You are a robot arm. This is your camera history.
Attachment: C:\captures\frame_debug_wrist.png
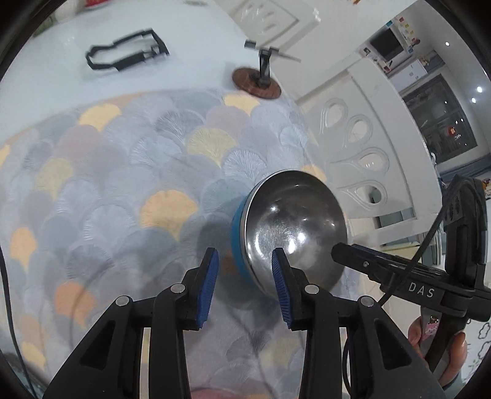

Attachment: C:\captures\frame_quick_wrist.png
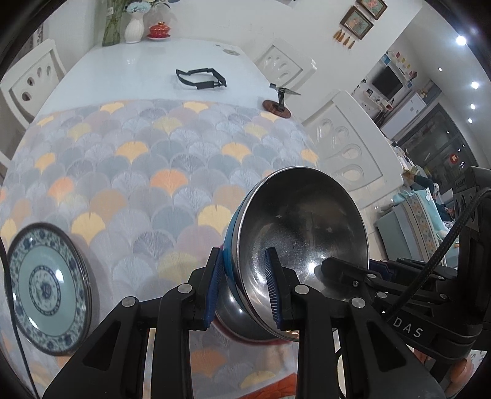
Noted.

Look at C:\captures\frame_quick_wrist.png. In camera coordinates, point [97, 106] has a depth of 11.0 inches.
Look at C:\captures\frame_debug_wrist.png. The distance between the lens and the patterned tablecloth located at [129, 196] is 6.3 inches.
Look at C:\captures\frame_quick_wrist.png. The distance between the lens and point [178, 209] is 10.2 inches.
